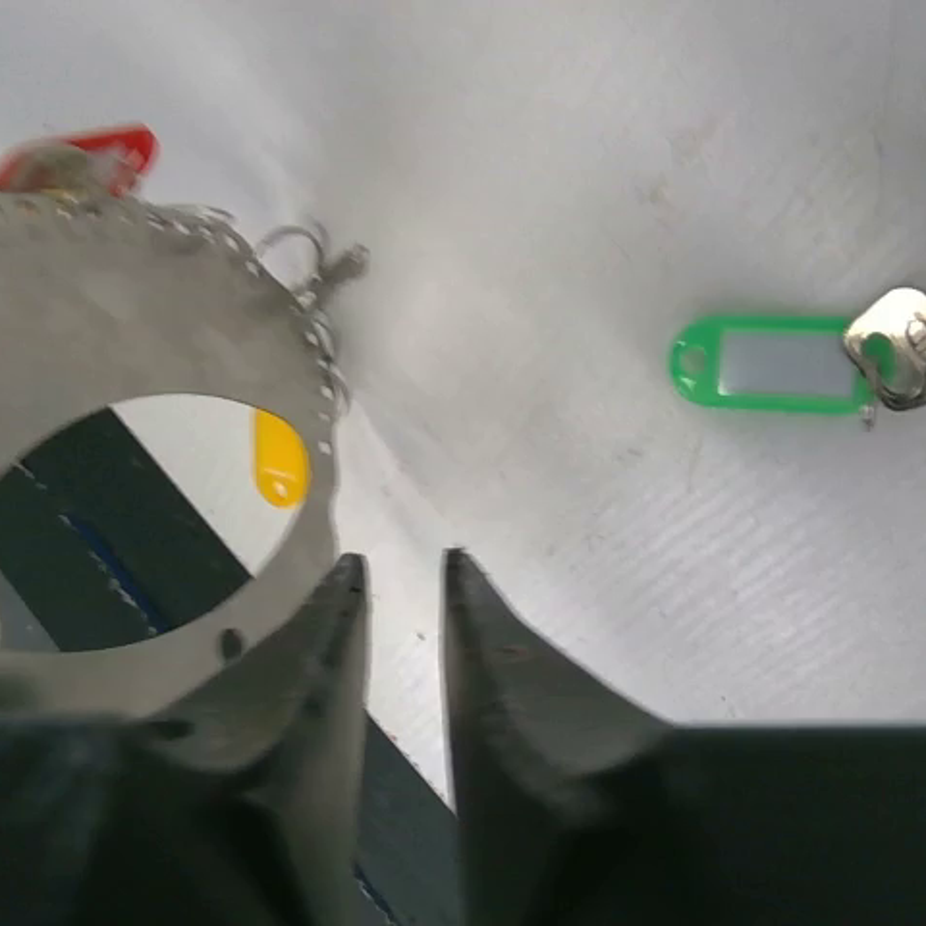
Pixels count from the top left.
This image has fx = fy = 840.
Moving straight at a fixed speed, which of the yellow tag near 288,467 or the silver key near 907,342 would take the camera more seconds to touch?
The yellow tag

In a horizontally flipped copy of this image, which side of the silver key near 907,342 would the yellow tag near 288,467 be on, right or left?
Right

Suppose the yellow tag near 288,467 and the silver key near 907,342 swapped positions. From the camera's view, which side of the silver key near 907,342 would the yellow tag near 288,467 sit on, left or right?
Right

